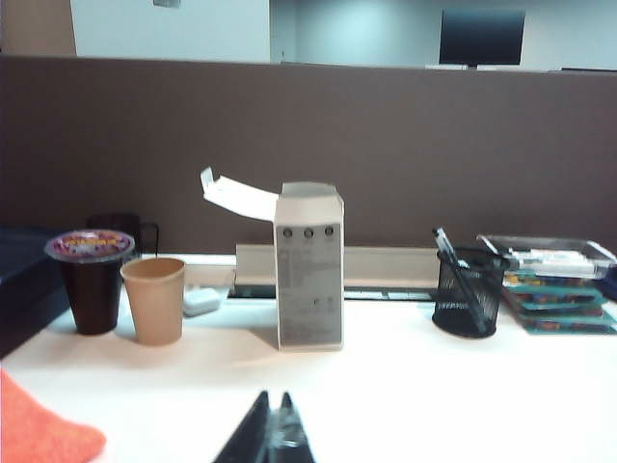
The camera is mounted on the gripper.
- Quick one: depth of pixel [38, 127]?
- Depth: 70.8 cm.
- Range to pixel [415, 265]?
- Somewhere near 75.5 cm.
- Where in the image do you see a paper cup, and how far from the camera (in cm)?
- [154, 298], 50.9 cm
